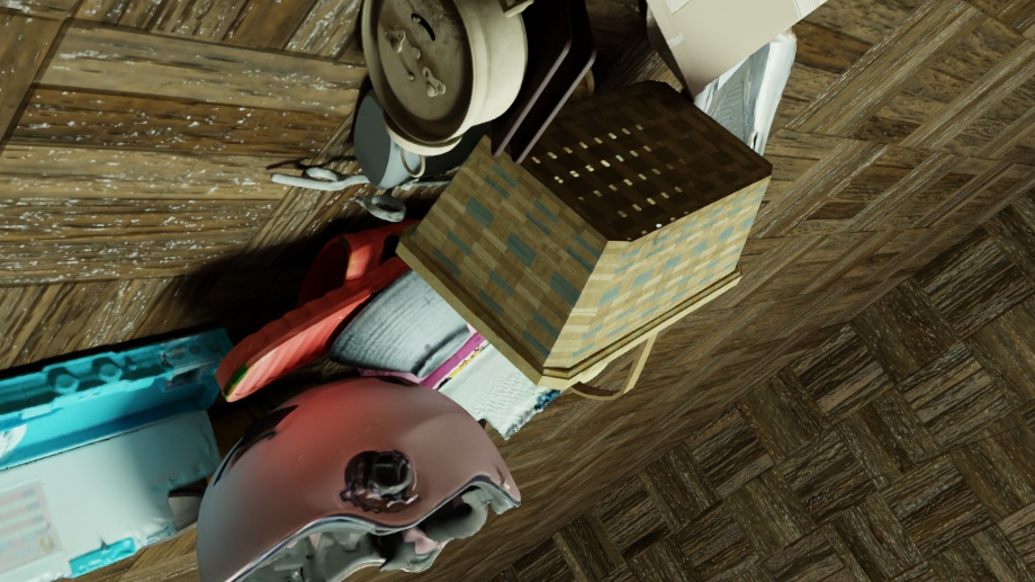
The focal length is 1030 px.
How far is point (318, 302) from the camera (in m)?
0.740
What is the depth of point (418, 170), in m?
0.641
